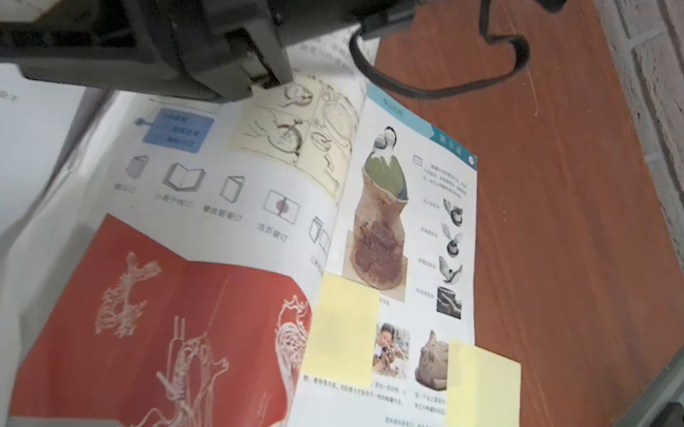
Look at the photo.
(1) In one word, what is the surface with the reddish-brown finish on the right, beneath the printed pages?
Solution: Table
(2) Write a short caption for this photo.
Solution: Illustrated pages under a gripper
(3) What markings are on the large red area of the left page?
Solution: It has pale, intricate line drawings on it.
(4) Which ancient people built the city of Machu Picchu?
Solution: Machu Picchu was built by the Inca in the 15th century.
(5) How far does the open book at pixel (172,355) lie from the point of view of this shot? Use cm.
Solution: 14.5
